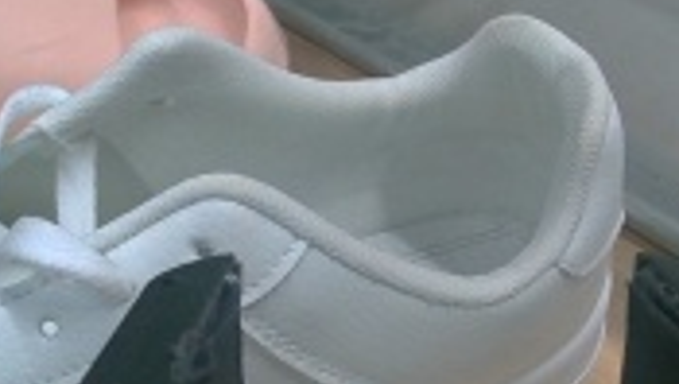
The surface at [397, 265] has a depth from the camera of 16 cm.
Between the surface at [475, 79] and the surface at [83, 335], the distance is 11 cm.
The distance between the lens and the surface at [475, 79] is 21 cm.
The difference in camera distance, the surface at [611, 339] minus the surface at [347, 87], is 4 cm.
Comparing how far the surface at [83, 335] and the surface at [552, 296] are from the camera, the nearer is the surface at [83, 335].
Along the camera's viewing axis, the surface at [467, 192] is 24 cm out.
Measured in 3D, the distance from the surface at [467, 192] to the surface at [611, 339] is 7 cm.
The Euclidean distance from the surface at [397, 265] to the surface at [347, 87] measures 7 cm.
